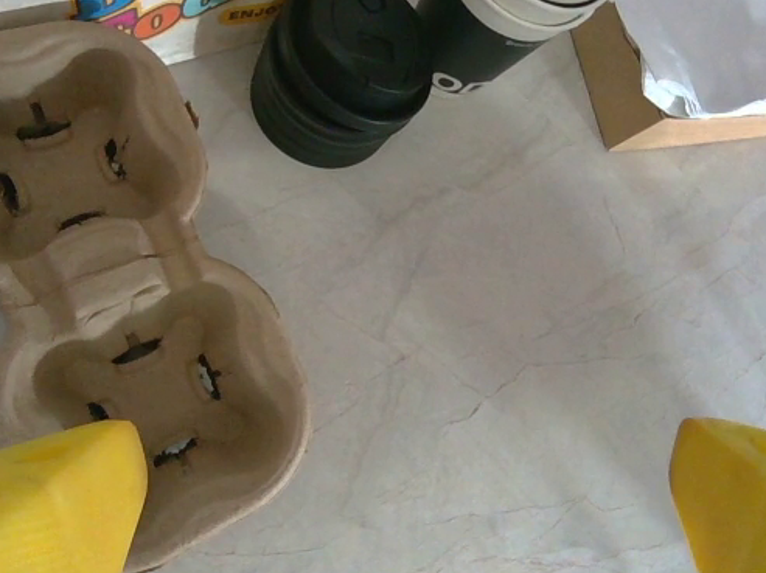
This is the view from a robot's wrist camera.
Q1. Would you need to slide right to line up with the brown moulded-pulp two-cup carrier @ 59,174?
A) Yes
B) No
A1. B

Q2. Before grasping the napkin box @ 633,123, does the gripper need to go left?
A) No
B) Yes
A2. A

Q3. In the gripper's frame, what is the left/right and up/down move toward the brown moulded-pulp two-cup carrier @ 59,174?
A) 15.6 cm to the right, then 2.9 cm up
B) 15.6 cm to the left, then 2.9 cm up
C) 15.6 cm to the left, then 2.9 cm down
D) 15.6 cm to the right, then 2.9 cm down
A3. C

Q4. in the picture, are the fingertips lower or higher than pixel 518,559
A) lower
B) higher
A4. B

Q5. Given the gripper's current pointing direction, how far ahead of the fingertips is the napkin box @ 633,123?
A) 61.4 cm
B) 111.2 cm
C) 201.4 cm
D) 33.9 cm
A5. D

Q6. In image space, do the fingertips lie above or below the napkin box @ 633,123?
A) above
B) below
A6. B

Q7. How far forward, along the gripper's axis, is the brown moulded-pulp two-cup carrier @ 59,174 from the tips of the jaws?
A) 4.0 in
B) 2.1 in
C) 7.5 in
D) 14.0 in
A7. C

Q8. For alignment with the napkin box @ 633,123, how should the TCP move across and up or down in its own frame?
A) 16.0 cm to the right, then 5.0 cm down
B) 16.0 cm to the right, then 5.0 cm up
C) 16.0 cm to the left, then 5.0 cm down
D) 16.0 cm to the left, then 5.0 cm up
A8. A

